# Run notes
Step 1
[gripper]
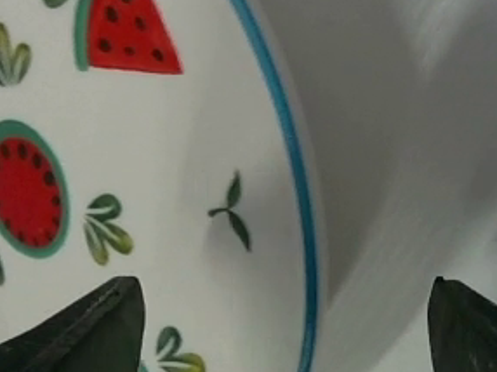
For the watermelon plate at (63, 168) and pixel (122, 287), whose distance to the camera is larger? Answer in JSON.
{"value": "watermelon plate at (63, 168)"}

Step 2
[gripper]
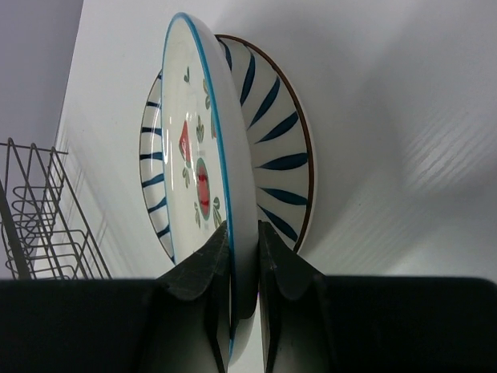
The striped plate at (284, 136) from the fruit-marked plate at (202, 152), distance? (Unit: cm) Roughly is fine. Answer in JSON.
{"value_cm": 6}

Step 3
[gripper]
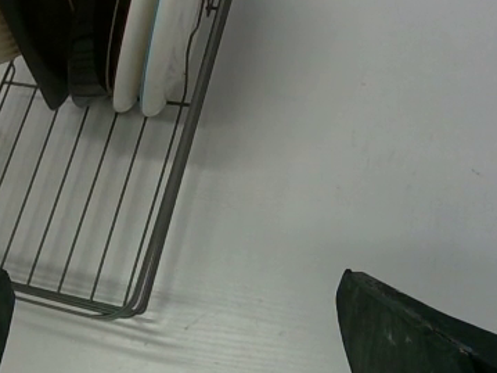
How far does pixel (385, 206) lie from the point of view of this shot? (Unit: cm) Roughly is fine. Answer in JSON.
{"value_cm": 46}

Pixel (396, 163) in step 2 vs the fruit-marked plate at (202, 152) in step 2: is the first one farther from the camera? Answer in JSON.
{"value": false}

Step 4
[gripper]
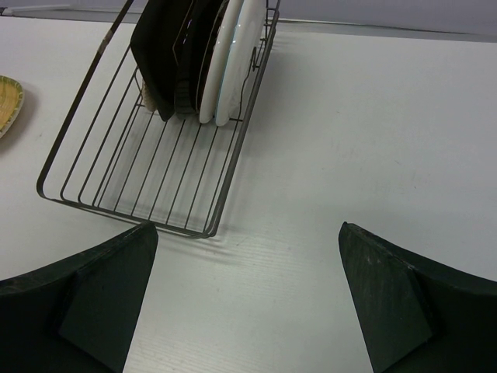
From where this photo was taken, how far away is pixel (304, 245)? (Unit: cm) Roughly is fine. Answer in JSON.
{"value_cm": 43}

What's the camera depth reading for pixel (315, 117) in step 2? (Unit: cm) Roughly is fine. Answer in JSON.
{"value_cm": 20}

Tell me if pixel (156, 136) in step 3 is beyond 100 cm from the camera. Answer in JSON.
{"value": false}

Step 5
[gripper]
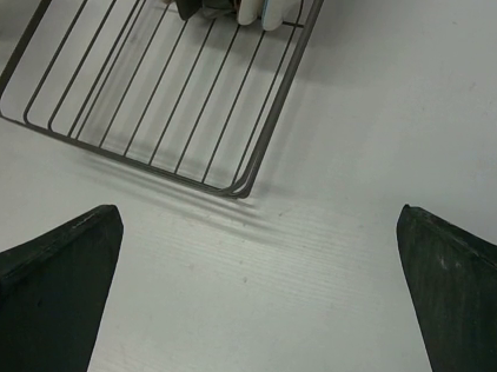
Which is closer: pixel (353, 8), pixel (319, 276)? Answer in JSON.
{"value": "pixel (319, 276)"}

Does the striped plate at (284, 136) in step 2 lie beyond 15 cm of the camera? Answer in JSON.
{"value": true}

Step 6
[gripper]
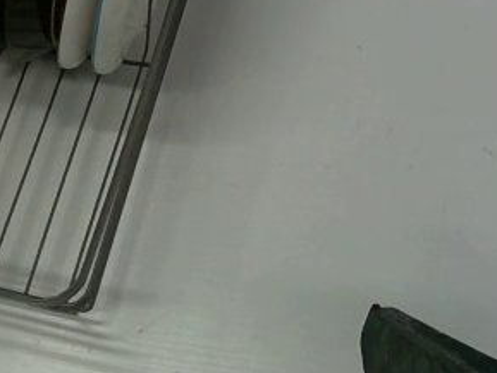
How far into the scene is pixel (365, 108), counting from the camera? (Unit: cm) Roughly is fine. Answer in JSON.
{"value_cm": 51}

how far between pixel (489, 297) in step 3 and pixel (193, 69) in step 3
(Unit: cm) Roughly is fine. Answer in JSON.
{"value_cm": 31}

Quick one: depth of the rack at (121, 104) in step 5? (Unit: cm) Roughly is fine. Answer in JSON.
{"value_cm": 51}

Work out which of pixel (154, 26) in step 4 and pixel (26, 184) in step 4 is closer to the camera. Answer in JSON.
{"value": "pixel (154, 26) in step 4"}

